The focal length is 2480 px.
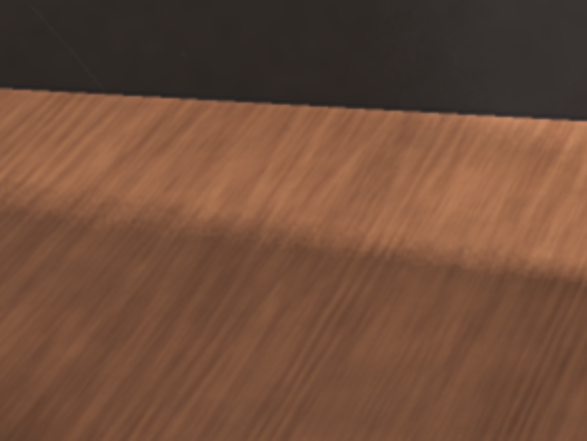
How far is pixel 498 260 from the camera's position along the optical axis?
1.064m

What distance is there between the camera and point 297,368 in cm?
99.4

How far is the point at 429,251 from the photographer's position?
3.531 feet

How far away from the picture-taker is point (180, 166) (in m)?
1.177

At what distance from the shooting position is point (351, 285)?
41.51 inches
